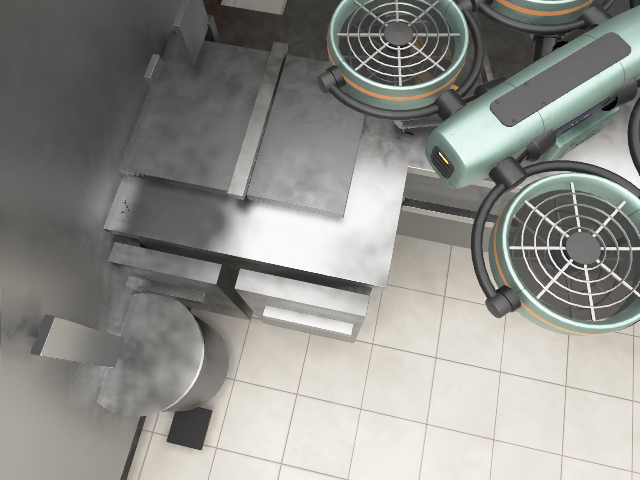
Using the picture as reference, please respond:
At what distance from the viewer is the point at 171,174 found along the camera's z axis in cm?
152.2

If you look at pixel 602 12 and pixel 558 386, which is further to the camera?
pixel 558 386

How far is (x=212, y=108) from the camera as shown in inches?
62.89

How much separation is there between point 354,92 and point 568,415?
6.548 feet

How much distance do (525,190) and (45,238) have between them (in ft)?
3.754

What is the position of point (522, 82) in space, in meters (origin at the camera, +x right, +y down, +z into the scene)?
(0.328, -0.255, 0.779)

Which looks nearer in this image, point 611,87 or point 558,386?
point 611,87

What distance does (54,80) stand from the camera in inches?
45.62

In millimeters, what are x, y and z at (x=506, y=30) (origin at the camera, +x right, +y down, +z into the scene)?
(670, -753, 1730)

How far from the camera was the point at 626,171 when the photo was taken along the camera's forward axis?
154.5cm

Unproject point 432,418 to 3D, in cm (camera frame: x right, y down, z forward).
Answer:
(50.9, 80.7, 217.7)

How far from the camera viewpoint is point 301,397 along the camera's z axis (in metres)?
2.214

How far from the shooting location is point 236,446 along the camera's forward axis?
7.059 feet

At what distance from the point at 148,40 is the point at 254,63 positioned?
345 mm

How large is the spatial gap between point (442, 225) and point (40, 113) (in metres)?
1.577

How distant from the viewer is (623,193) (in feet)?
2.413

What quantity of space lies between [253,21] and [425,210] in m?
0.951

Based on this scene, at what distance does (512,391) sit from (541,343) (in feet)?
0.891

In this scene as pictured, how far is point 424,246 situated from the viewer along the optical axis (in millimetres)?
2438

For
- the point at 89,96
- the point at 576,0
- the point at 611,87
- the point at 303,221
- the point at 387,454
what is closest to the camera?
the point at 611,87

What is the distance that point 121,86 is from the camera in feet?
4.761

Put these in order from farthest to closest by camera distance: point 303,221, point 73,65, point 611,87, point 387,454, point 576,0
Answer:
point 387,454 → point 303,221 → point 73,65 → point 576,0 → point 611,87

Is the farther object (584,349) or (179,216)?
(584,349)
